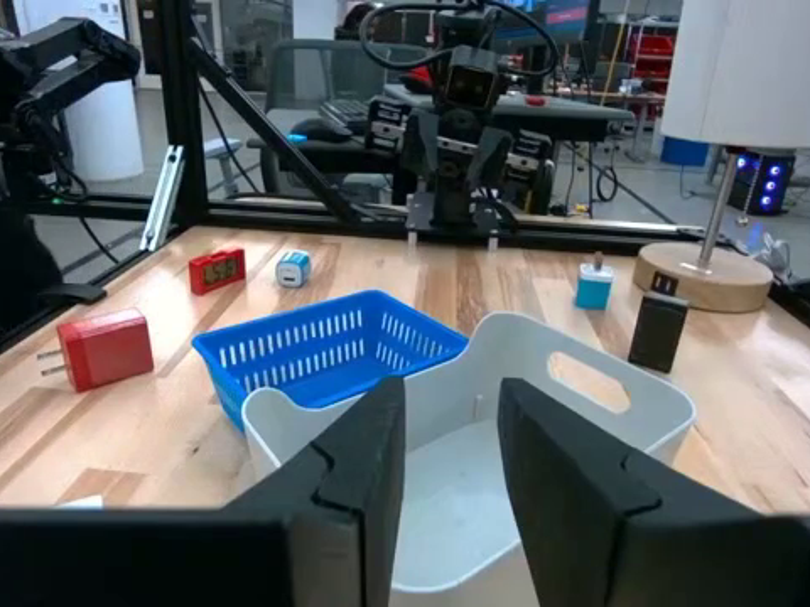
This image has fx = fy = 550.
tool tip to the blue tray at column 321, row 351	320 mm.
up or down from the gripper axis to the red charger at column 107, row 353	Down.
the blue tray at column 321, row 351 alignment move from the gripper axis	Left: 73 mm / down: 124 mm.
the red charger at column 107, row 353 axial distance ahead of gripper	262 mm.
